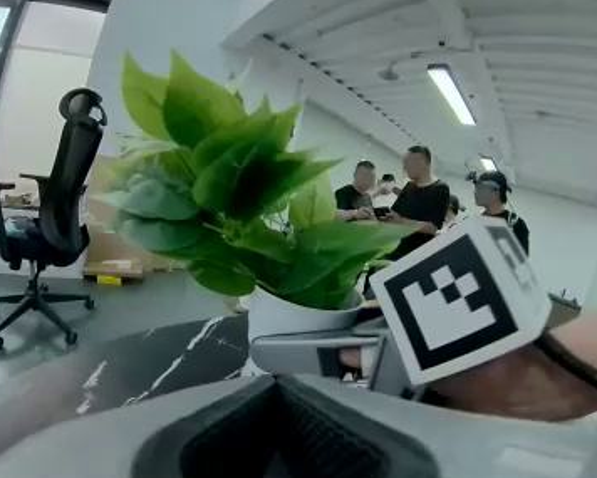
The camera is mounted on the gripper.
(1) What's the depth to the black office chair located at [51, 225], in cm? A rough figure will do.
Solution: Somewhere near 83 cm.
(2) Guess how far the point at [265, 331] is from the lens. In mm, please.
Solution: Close to 199 mm.
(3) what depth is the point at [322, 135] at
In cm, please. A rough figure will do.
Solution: 354 cm from the camera.
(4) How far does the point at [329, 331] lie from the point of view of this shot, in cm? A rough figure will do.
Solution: The camera is 18 cm from the point at [329, 331].
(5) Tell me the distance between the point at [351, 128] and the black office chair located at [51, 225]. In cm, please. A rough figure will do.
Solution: approx 400 cm
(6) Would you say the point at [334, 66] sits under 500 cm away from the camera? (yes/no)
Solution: yes
